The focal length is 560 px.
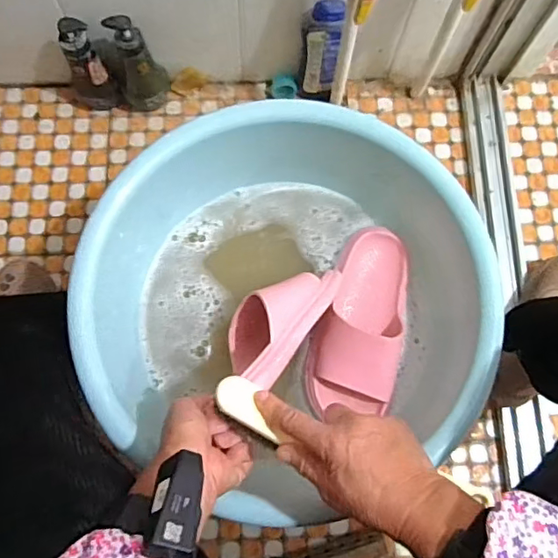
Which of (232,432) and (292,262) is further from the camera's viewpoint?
(292,262)

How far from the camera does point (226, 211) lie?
0.73 meters

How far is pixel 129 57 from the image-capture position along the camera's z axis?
2.718ft

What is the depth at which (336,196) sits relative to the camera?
735 millimetres

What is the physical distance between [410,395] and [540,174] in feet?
1.63

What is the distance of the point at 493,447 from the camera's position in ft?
2.66

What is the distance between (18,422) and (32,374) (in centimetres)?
3.9

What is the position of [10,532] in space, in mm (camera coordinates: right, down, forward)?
(-182, 172, 380)

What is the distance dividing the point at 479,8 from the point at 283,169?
0.39m

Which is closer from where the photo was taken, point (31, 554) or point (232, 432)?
point (31, 554)

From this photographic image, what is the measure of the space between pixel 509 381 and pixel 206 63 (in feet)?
2.23

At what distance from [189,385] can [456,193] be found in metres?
0.38

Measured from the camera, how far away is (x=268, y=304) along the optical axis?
58.7 centimetres

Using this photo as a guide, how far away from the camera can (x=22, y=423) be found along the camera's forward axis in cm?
40.9

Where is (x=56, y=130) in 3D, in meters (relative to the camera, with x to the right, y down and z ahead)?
(-0.377, -0.252, 0.950)

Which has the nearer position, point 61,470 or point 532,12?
point 61,470

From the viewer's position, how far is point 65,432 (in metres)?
0.42

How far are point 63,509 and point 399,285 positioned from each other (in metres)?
0.45

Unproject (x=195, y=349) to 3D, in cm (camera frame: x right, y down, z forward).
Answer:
(-10.2, 8.6, 68.4)

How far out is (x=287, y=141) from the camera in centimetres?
70.0

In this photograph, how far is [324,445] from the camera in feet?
1.41

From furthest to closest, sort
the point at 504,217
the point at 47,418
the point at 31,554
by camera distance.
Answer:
the point at 504,217 > the point at 47,418 > the point at 31,554

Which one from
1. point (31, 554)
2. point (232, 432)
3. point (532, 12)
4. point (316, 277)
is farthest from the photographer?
point (532, 12)
